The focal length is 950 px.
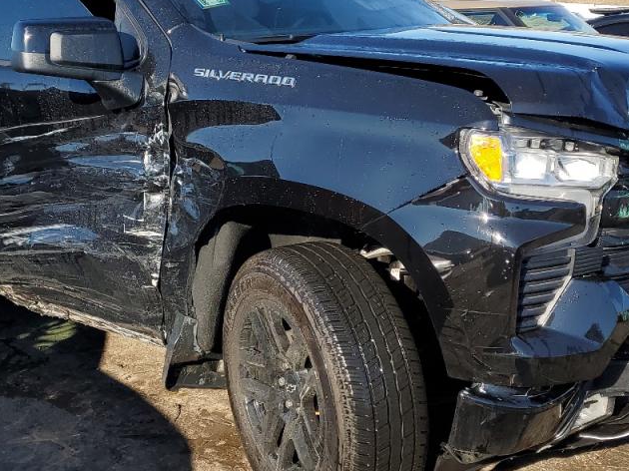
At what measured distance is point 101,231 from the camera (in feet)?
10.7

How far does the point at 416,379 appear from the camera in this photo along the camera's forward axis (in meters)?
2.65

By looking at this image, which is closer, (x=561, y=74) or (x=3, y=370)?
(x=561, y=74)

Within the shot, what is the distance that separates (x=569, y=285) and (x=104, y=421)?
2000mm

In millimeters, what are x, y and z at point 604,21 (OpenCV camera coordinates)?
(3313, -2469, 11216)

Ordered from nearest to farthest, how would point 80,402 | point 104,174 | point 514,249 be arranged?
point 514,249 → point 104,174 → point 80,402

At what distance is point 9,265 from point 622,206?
2.26m

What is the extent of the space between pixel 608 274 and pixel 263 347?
1058 mm

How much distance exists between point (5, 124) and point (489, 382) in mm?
2000

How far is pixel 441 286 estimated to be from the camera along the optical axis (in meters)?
2.48

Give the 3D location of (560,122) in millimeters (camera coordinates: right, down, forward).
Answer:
(611, -285, 2436)

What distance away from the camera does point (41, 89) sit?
130 inches

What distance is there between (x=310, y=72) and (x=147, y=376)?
196 cm

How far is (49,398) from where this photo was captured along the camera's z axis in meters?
3.87

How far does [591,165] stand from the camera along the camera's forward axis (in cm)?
243

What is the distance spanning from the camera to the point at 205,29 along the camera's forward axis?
307 centimetres

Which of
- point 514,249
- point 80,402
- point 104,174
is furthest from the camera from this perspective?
point 80,402

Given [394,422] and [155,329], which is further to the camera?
[155,329]

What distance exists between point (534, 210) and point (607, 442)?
94cm

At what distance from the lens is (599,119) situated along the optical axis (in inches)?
95.6

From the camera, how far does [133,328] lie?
11.1ft

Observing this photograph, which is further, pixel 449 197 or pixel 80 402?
pixel 80 402

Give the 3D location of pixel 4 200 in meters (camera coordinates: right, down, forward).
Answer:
(-1.18, -0.13, 3.49)
